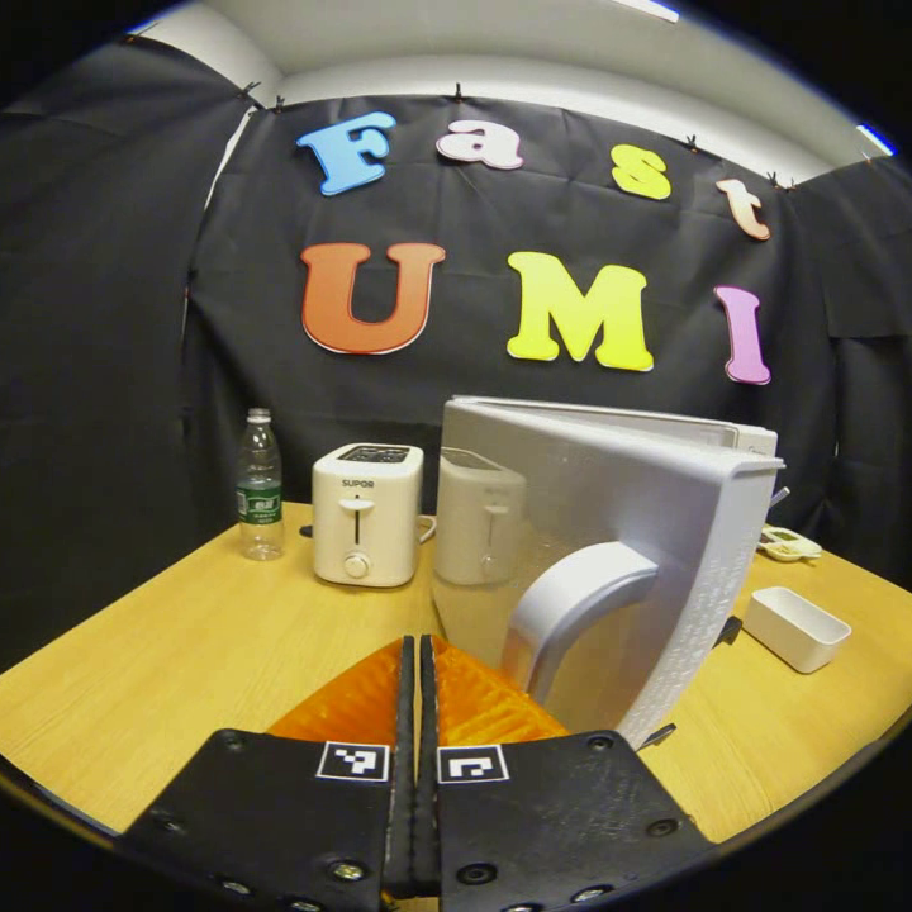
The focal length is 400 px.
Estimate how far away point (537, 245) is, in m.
0.758
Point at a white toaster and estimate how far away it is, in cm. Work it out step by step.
Pixel: (366, 473)
Opposite edges: (314, 511), (418, 517)
Size in the image = √((418 - 314)² + (517 - 511)²) = 104 px
Real size ≈ 11.2 cm
Depth = focal length × real size / size in the image = 400 × 11.2 / 104 = 43.1 cm
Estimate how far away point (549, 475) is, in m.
0.162
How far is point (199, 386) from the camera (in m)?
0.745
